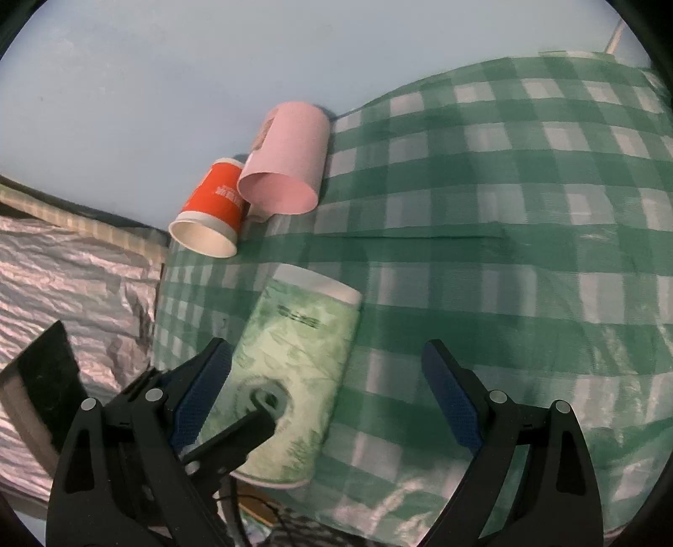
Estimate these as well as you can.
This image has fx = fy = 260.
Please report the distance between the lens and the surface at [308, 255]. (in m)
~0.228 metres

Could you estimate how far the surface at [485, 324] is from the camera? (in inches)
~5.1 inches

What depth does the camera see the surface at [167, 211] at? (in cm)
~50.1 centimetres

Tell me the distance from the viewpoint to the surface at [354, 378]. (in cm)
~17.1 centimetres

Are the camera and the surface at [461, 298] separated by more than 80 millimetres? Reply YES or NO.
YES

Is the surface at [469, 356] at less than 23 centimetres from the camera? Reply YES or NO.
YES

